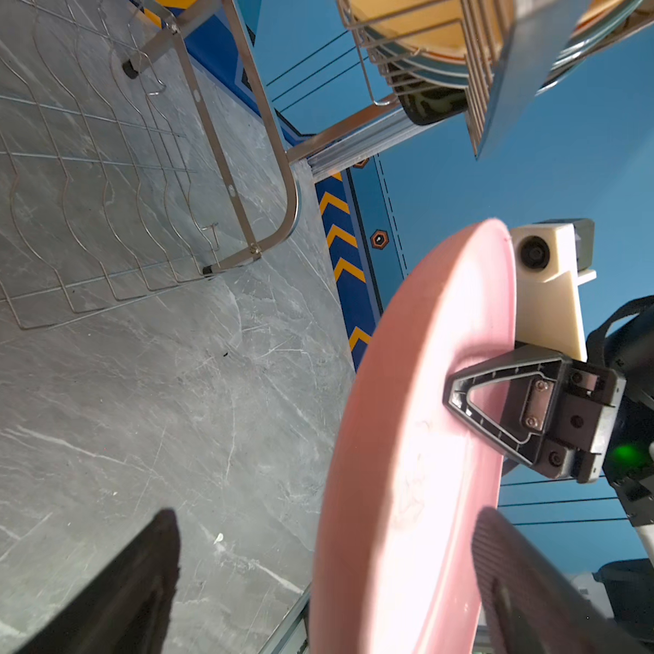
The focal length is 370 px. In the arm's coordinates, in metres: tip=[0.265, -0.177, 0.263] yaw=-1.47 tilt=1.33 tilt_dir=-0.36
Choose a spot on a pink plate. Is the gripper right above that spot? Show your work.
Pink plate: at (421, 562)
Going straight down, the gripper lands at: (326, 532)
Gap right in the picture ≈ 0.120 m
Gap up in the picture ≈ -0.002 m
Picture right, in the arm's axes = (cos(yaw), sin(yaw)) = (cos(-1.47), sin(-1.47)) = (0.101, -0.995)
Picture up, in the arm's axes = (-sin(yaw), cos(yaw)) = (0.995, 0.101)
Move = gap right × picture right + gap up × picture up = 0.120 × (0.101, -0.995) + (-0.002) × (0.995, 0.101) = (0.010, -0.120) m
New position = tip + move = (0.265, -0.177) + (0.010, -0.120) = (0.275, -0.297) m
Distance to move = √(0.010² + (-0.120)²) = 0.120 m
Lined up (within 0.02 m)? 0.120 ≥ 0.02, so no
